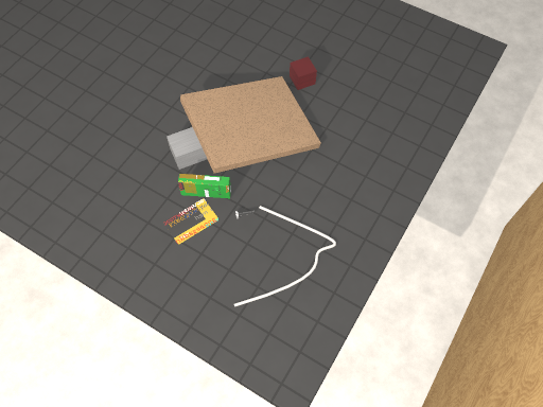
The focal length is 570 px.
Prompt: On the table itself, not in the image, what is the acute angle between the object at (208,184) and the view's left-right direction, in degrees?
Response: 4 degrees.

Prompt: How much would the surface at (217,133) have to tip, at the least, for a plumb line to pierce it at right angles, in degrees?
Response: 13 degrees.

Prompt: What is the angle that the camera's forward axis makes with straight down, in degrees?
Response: 28 degrees.

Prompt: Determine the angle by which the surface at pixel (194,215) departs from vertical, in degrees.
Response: 90 degrees.

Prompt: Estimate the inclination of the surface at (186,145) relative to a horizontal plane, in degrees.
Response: 0 degrees.

